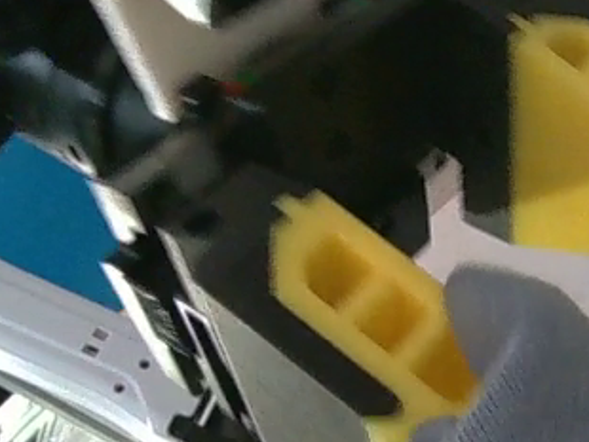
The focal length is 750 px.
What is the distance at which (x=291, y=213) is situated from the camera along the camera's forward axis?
12.0cm

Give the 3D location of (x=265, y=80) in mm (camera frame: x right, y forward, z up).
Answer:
(-5, 145, 26)

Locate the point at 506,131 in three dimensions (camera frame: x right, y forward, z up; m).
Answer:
(0.047, 0.164, 0.020)

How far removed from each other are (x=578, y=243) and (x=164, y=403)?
0.299 meters

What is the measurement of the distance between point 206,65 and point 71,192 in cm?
57.5

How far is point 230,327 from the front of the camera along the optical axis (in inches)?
4.39

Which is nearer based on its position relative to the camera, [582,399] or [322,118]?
[582,399]

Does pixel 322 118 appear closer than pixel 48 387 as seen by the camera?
Yes

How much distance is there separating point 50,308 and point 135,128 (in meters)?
0.290

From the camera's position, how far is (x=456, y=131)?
177mm

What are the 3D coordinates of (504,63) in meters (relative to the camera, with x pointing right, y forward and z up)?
(0.044, 0.154, 0.033)

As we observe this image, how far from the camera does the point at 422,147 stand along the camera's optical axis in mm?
178

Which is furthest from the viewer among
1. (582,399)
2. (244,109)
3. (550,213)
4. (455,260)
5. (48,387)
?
(455,260)

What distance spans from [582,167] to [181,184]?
3.23 inches

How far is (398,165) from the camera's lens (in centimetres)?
17.3

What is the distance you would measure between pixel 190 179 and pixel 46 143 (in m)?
0.081

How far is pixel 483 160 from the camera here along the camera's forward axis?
0.175 meters

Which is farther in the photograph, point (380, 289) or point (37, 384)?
point (37, 384)

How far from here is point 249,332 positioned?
10.8cm

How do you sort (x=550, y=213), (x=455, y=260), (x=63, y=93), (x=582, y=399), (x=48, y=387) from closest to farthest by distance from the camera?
(x=582, y=399), (x=550, y=213), (x=63, y=93), (x=48, y=387), (x=455, y=260)

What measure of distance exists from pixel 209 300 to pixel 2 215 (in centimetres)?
64.6

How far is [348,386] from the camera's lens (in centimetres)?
10.2

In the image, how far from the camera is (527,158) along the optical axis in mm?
164
